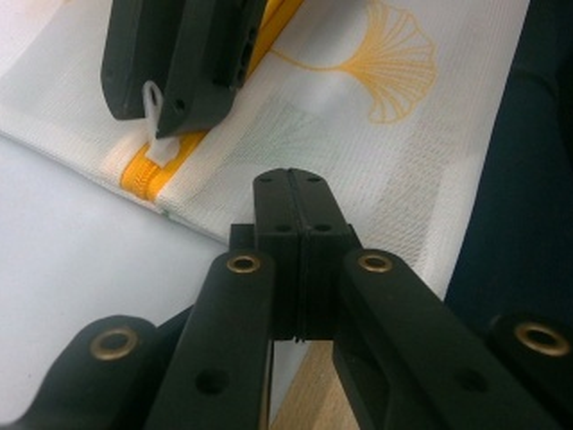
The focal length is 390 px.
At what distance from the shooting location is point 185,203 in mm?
113

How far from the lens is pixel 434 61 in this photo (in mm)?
147

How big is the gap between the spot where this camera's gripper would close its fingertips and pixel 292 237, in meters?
0.050

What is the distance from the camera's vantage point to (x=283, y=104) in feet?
0.444

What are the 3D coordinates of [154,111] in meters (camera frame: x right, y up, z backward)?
(-0.038, 0.029, -0.108)

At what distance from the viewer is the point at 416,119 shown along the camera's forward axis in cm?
13.6

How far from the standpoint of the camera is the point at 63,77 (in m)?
0.139

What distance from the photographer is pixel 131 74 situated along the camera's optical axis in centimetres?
10.0

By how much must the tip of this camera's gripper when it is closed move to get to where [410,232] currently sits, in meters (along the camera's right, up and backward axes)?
(0.034, -0.003, -0.004)

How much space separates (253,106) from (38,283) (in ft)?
0.283

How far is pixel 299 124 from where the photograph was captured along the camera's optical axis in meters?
0.132

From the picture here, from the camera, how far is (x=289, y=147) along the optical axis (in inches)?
5.03

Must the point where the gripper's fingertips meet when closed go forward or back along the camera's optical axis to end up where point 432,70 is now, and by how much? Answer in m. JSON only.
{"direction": "forward", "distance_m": 0.033}

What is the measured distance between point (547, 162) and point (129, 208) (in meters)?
0.156

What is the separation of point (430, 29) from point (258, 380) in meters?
0.154

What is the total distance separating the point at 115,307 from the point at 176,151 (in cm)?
4.8

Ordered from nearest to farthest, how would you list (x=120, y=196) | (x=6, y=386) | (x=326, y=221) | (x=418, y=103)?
(x=326, y=221) < (x=6, y=386) < (x=120, y=196) < (x=418, y=103)

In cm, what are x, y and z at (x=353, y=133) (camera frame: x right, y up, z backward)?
(2.2, 2.7, -13.2)

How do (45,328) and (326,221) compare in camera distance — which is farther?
(45,328)

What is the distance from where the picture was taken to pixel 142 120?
0.123 metres

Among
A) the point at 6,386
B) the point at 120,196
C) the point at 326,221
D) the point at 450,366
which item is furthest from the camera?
the point at 120,196

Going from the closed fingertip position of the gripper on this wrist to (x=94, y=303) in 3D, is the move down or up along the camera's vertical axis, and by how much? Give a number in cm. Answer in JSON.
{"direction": "down", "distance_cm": 2.2}

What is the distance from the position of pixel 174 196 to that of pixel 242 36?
0.048 metres

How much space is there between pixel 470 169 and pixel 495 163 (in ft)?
0.119

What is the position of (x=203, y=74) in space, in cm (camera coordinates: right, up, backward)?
(-2.1, 3.5, -9.5)

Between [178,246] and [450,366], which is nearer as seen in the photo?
[450,366]

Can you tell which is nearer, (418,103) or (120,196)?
(120,196)
